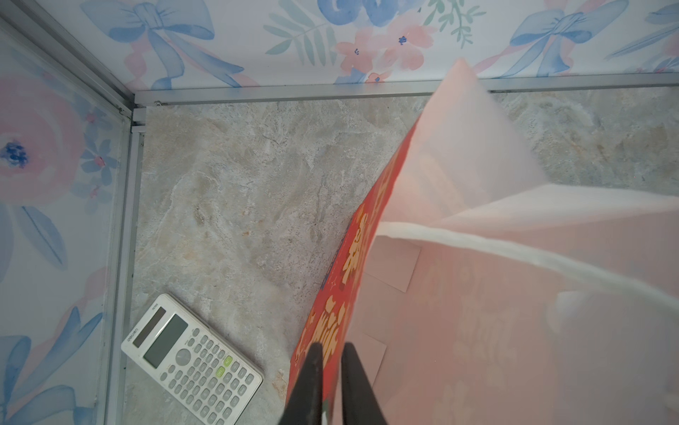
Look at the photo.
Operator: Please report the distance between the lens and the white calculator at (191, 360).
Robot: approx. 11.6 inches
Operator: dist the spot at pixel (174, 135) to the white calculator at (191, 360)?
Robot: approx. 11.8 inches
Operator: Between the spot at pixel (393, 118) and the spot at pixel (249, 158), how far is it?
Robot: approx. 9.3 inches
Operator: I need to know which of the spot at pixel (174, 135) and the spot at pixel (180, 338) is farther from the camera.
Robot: the spot at pixel (174, 135)
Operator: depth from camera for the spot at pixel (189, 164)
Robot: approx. 14.0 inches
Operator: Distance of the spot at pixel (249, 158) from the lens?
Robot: approx. 14.3 inches
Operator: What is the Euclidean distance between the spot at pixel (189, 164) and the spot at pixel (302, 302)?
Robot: approx. 10.0 inches
